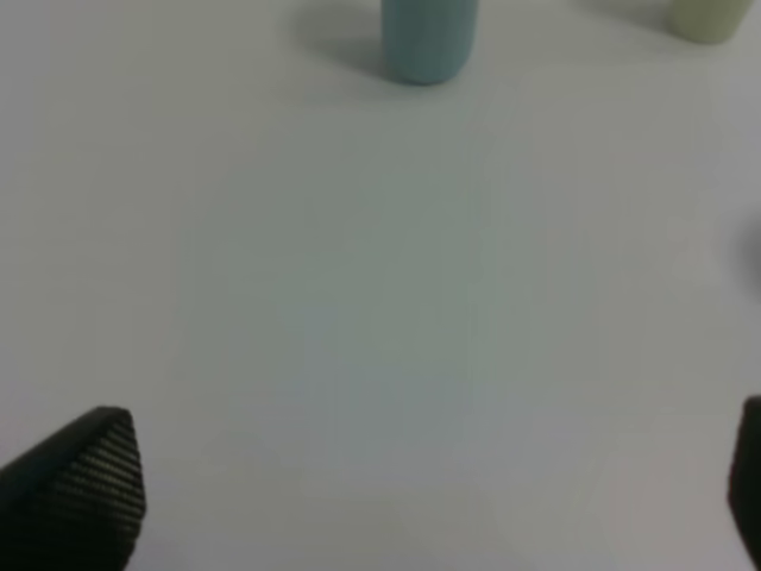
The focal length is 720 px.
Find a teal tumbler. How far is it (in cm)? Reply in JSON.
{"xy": [429, 35], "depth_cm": 44.1}
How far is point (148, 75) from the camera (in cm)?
49.3
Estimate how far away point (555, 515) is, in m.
0.302
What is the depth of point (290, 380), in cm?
34.4
